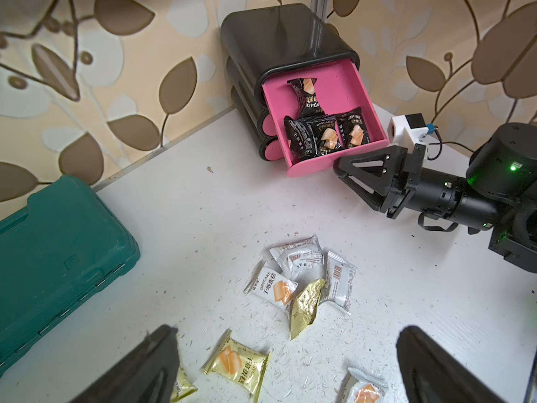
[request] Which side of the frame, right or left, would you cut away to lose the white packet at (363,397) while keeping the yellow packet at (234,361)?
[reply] right
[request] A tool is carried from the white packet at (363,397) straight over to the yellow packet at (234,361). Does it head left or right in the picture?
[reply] left
